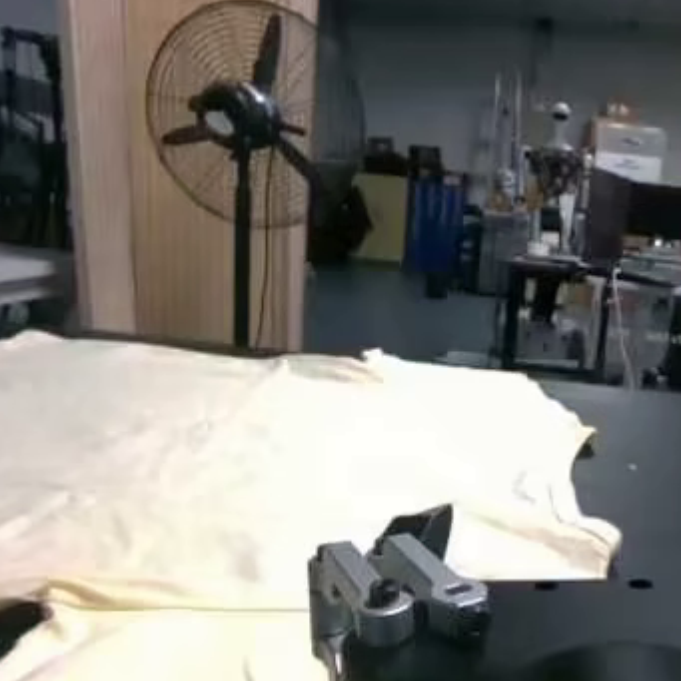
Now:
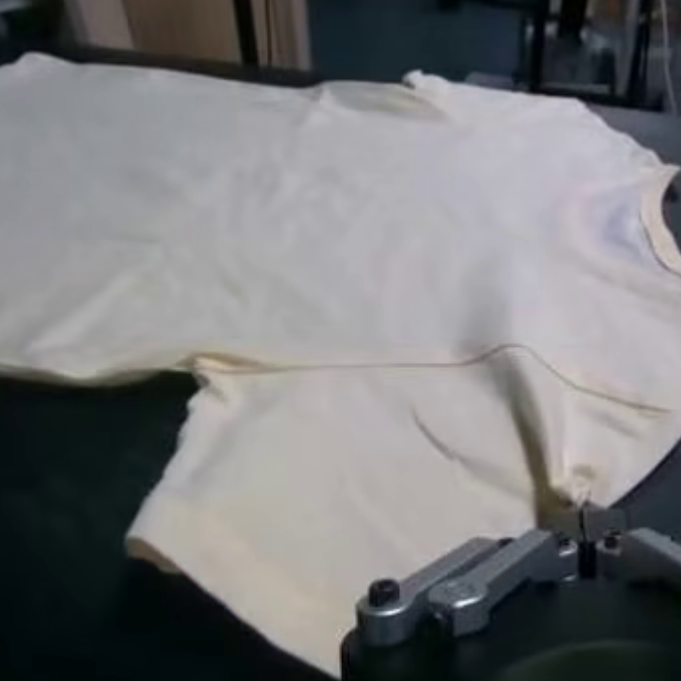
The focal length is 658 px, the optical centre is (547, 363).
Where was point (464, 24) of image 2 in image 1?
[448, 310]
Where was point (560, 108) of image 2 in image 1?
[499, 379]
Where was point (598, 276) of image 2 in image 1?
[509, 527]
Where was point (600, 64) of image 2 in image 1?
[570, 343]
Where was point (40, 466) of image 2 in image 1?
out of view
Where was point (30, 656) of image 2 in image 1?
out of view
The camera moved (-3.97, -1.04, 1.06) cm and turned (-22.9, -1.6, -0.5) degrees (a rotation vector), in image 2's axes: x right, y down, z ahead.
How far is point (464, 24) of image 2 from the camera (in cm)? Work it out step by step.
In image 1: (448, 310)
Lens distortion: small
Corrected for the turn = (448, 310) rotated by (22.9, 1.6, 0.5) degrees = (458, 20)
Disparity in x = 458 − 464 = -6 px, too small to triangulate
Depth ≈ 490.2 cm
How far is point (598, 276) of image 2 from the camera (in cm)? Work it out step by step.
In image 1: (509, 527)
Lens distortion: small
Corrected for the turn = (509, 527) rotated by (22.9, 1.6, 0.5) degrees = (528, 260)
Disparity in x = 528 − 598 = -70 px
Pixels from centre = 528 − 547 = -19 px
Depth = (focal length × move right − pixels from centre × move ahead) ÷ disparity = (658 × (-3.97) − (-19) × 1.06) ÷ (-70) = (-2612.26 − (-20.14)) ÷ (-70) = -2592.12 ÷ (-70) = 37.0 cm
